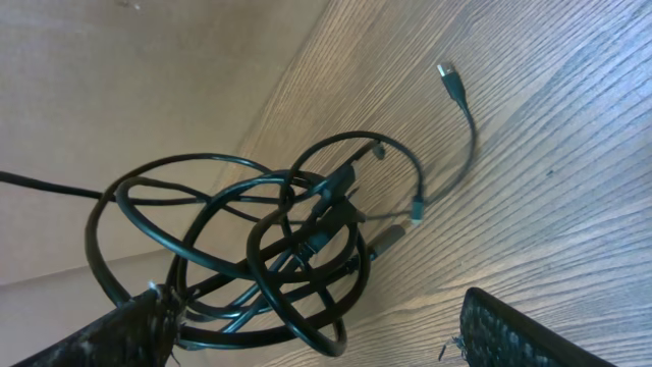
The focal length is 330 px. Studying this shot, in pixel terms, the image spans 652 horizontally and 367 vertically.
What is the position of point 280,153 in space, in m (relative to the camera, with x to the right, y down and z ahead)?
(-0.070, -0.047, 0.555)

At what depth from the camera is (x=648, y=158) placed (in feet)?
0.80

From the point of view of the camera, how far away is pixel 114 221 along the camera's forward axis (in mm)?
692

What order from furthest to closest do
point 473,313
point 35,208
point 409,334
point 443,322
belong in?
1. point 35,208
2. point 409,334
3. point 443,322
4. point 473,313

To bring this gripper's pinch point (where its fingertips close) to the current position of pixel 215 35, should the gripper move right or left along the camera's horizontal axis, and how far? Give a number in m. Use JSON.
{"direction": "left", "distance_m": 0.133}

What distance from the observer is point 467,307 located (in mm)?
91

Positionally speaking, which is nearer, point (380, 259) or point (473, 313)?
point (473, 313)

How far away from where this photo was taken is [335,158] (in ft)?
1.54

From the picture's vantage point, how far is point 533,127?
0.29m

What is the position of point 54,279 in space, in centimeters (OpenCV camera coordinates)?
(-65.0, 23.7, 79.3)

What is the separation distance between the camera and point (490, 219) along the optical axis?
328 mm

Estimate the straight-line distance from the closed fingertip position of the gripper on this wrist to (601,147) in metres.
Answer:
0.28

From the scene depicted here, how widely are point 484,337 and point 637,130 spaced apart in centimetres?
26.6

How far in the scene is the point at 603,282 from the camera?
27.1 cm

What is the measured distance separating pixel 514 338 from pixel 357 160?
1.213 ft

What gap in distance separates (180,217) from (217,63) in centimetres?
48.3

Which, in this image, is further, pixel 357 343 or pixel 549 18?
pixel 357 343

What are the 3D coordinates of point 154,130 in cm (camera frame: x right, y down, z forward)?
(-25.7, -7.8, 50.3)

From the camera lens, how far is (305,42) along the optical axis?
48.2 cm

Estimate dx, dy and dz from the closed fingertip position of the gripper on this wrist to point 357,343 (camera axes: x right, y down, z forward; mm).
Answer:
(50, 199, 383)

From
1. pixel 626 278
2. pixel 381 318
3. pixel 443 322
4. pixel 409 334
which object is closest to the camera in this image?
pixel 626 278

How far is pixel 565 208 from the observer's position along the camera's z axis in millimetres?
283

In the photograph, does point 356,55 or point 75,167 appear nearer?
point 356,55

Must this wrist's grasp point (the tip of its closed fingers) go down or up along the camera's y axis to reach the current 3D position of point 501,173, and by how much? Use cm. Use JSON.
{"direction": "up", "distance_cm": 4.3}

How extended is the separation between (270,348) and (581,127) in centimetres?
61.7

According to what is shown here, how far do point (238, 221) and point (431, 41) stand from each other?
493mm

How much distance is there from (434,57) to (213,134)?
38.7cm
